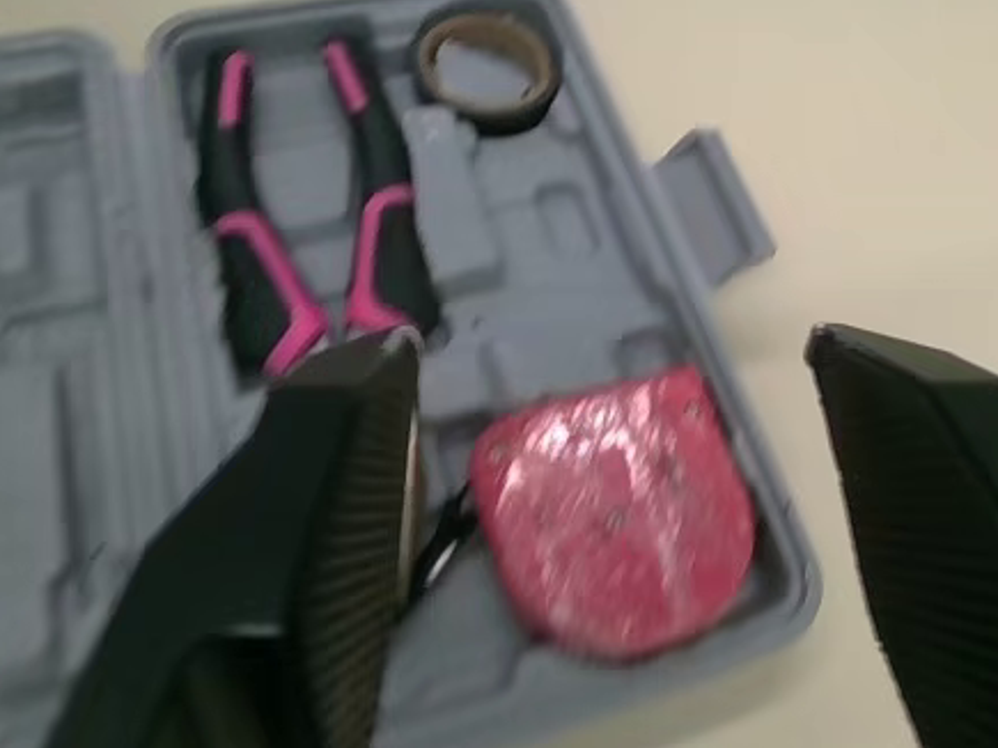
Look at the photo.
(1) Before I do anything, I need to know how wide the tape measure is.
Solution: 60 millimetres.
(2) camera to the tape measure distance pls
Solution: 199 millimetres.
